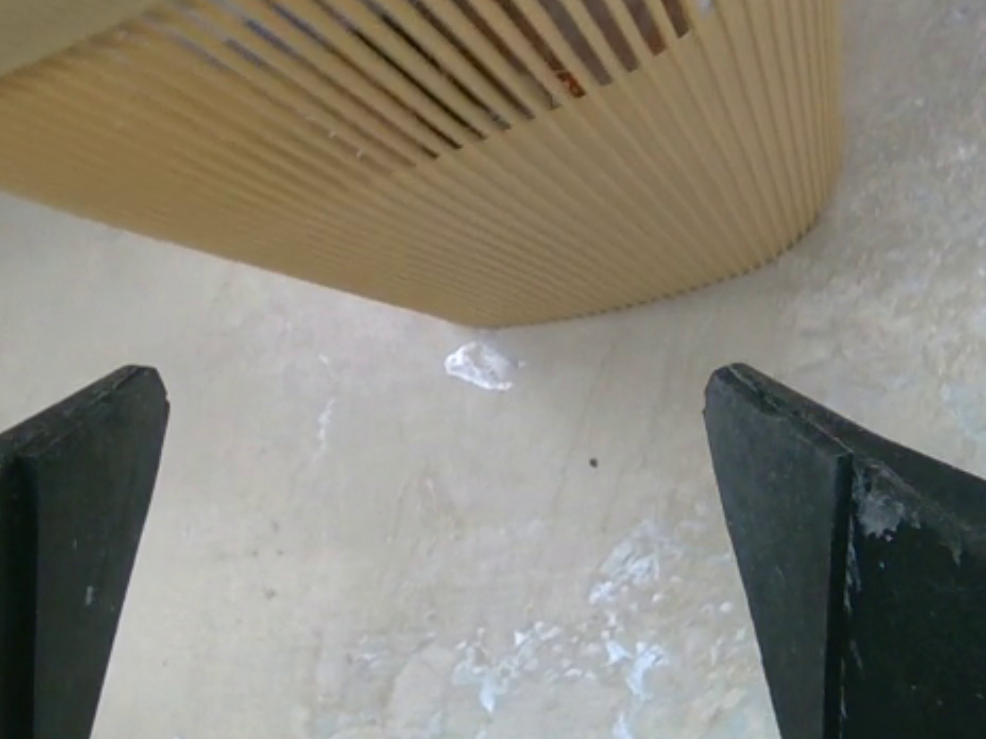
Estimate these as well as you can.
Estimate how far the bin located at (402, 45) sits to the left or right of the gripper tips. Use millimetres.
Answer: left by 5 mm
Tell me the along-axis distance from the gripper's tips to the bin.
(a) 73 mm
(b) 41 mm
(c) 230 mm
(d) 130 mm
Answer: b
